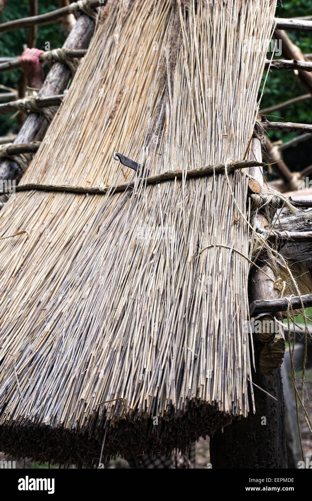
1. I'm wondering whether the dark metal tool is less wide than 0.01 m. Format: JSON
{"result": false}
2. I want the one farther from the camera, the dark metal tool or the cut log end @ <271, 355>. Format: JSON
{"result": "dark metal tool"}
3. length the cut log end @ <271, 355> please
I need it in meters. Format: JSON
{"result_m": 0.10}
